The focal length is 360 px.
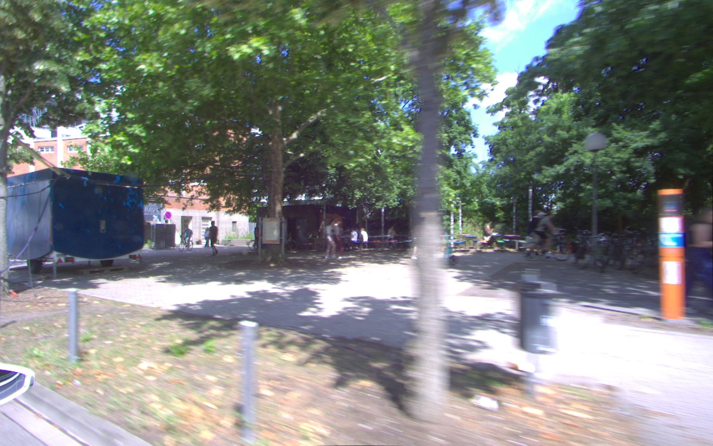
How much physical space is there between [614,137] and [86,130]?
2140 cm

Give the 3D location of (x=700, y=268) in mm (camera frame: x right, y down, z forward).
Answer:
(5182, 565, 5490)

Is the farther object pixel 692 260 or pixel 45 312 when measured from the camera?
pixel 45 312

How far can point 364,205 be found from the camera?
2532 cm

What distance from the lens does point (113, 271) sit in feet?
37.3

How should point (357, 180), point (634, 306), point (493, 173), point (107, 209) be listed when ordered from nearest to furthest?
point (634, 306), point (107, 209), point (357, 180), point (493, 173)

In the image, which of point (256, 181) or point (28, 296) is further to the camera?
point (256, 181)

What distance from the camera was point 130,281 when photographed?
9.39 meters

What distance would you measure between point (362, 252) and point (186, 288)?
11301mm

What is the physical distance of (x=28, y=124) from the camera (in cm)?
832

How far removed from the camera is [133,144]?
857 centimetres

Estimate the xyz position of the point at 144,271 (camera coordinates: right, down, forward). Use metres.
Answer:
(-6.65, 1.25, 11.42)

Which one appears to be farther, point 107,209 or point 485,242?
point 485,242

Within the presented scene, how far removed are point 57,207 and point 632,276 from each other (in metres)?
15.9

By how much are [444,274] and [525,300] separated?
4.79m

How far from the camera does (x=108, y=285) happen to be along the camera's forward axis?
28.9ft

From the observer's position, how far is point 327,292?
755 centimetres

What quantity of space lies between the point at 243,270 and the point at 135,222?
4.03 m

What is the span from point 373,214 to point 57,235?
21.7m

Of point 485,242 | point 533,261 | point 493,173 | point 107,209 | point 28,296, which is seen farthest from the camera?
point 493,173

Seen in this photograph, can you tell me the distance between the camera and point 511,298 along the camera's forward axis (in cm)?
681

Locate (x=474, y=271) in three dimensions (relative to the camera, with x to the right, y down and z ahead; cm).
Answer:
(355, 119, 1101)

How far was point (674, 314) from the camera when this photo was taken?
16.3ft
